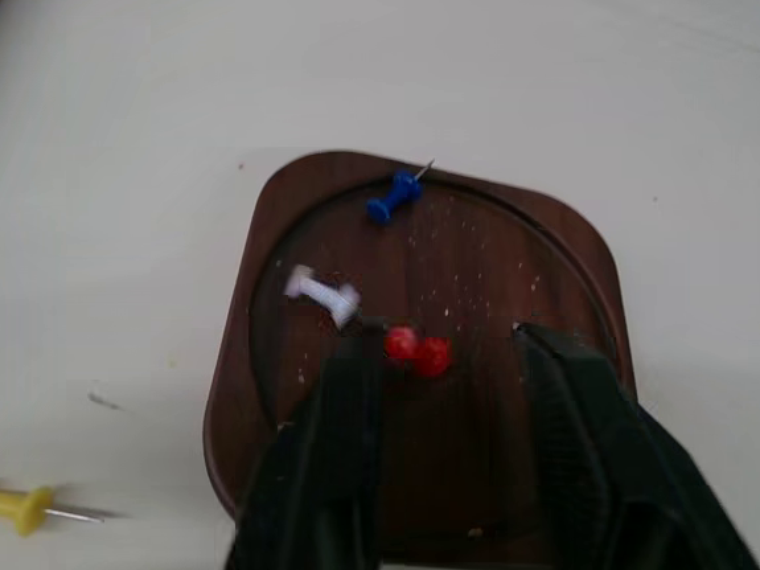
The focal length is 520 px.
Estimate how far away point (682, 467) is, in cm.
6.4
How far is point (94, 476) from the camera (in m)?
0.097
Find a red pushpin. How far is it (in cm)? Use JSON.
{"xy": [422, 353], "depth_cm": 11.7}
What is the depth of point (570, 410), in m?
0.070
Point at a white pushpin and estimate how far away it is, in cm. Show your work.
Pixel: (321, 296)
Opposite edges: (292, 273), (355, 314)
Apparent size = √((355 − 292)² + (314 − 273)²) = 75 px
True size ≈ 1.7 cm
Depth = focal length × true size ÷ apparent size = 520 × 1.7 ÷ 75 = 11.8 cm
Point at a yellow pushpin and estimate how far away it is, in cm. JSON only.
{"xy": [21, 505], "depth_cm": 9.1}
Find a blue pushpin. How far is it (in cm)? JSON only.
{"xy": [395, 199], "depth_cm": 13.6}
